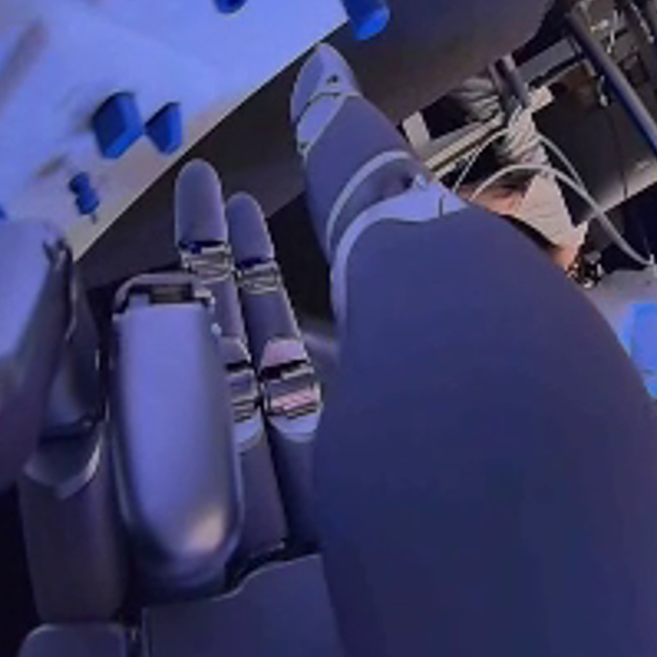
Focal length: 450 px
point [179, 117] range from camera ... 232 mm.
point [315, 28] camera distance ... 245 mm.
point [87, 51] depth (from camera) ... 153 mm.
depth reading for point [638, 120] ... 526 mm.
